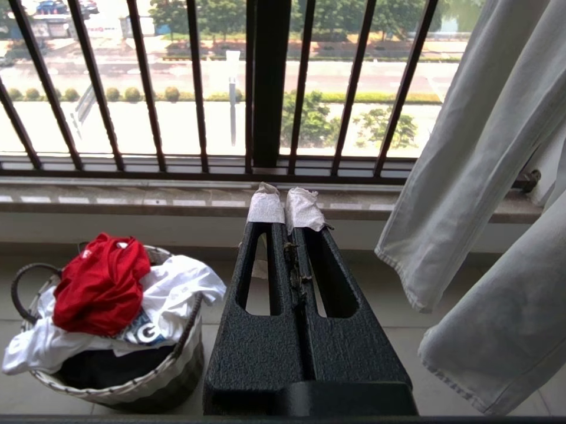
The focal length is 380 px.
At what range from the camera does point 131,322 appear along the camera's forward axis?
662 millimetres

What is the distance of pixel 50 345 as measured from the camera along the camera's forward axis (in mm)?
636

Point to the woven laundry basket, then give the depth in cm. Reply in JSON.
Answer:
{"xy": [130, 388], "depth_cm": 60.3}

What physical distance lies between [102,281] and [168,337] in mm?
155

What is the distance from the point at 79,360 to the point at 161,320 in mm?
172

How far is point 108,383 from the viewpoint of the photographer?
63.2 cm

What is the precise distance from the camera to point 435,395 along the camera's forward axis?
3.488 feet

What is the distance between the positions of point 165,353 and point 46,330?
22.5cm

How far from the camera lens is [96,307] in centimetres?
64.2

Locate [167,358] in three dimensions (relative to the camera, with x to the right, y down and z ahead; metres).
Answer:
(-0.205, 0.257, 0.644)

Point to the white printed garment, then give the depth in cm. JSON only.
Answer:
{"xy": [140, 332], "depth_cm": 65.7}

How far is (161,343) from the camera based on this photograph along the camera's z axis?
64.5cm

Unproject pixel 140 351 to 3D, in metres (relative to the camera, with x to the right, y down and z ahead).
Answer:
(-0.257, 0.250, 0.651)

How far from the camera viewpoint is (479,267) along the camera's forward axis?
1327 millimetres

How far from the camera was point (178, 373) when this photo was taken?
0.669 metres
